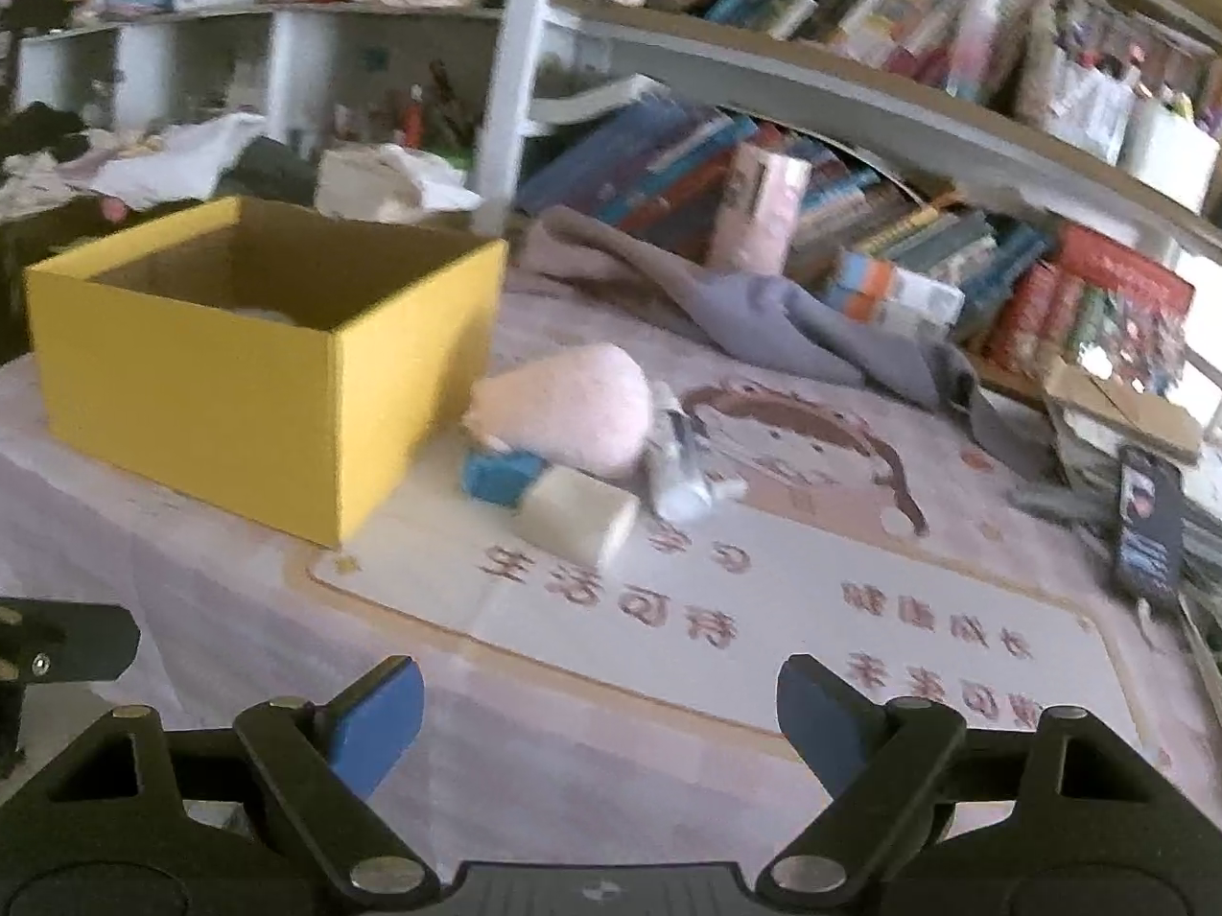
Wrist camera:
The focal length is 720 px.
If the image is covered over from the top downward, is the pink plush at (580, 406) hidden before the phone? yes
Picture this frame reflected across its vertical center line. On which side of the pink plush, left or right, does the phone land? left
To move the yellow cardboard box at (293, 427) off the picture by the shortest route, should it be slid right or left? left
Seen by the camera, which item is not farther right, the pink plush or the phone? the pink plush
